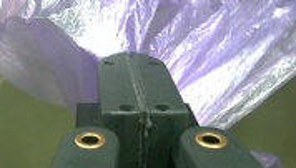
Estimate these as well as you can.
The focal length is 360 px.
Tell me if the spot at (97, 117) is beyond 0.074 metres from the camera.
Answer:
yes
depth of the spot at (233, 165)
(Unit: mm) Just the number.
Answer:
72
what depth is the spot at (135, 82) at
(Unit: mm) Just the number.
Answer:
100
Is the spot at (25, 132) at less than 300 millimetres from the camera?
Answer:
yes
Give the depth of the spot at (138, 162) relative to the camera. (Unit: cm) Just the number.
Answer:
8.9
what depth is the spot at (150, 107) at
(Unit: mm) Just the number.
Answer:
88
